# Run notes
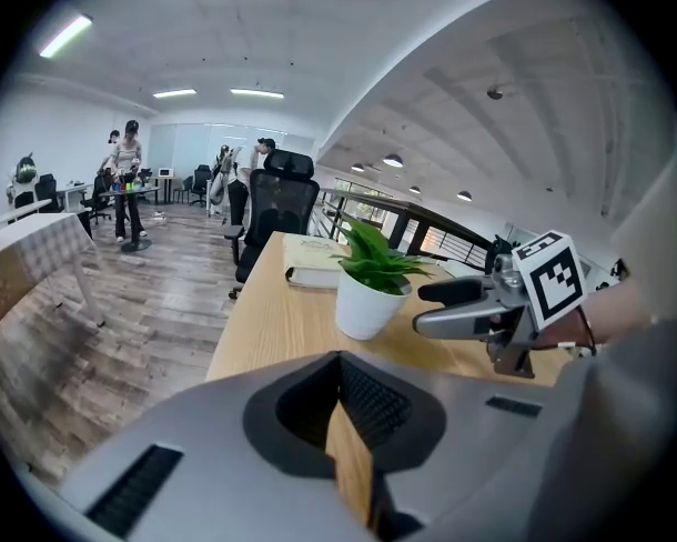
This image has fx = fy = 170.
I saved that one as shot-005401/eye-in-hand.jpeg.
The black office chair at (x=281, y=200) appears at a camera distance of 1.11 m.
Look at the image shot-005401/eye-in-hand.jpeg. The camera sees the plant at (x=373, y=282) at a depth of 0.22 m.
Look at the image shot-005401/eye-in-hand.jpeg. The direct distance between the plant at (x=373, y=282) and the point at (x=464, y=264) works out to 0.84 m.
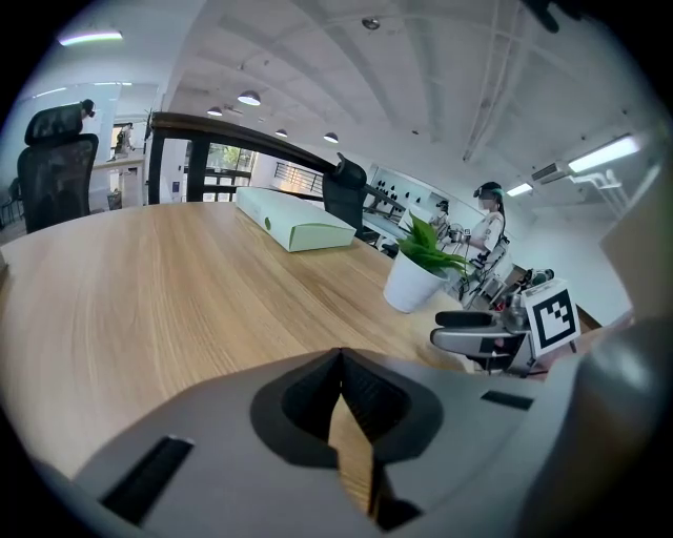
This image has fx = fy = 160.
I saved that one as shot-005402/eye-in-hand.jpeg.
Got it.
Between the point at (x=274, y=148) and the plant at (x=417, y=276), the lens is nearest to the plant at (x=417, y=276).
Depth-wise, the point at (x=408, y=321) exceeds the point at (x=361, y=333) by 0.06 m.
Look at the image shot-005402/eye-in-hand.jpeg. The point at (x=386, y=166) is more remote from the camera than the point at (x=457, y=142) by 1.52 m.
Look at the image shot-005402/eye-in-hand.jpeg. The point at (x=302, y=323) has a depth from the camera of 0.19 m.
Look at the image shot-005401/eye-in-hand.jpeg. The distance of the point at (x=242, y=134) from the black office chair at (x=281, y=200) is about 4.53 m.
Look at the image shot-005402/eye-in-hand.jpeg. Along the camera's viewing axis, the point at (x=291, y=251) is 0.32 m out.
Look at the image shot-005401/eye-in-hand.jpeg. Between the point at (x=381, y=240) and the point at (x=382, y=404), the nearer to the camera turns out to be the point at (x=382, y=404).
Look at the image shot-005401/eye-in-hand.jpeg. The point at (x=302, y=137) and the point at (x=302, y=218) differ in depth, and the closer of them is the point at (x=302, y=218).
